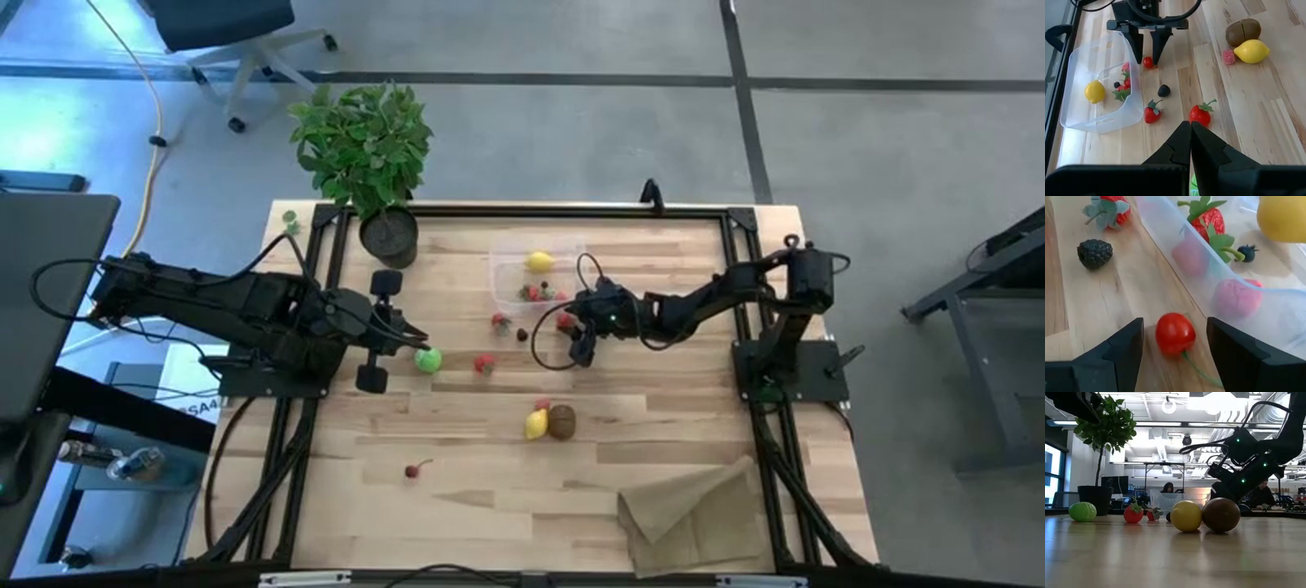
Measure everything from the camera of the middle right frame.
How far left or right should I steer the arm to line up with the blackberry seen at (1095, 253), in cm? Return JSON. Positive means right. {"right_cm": -6.1}
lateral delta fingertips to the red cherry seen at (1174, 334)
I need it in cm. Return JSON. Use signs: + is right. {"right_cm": -0.2}
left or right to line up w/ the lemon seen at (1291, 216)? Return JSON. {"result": "right"}
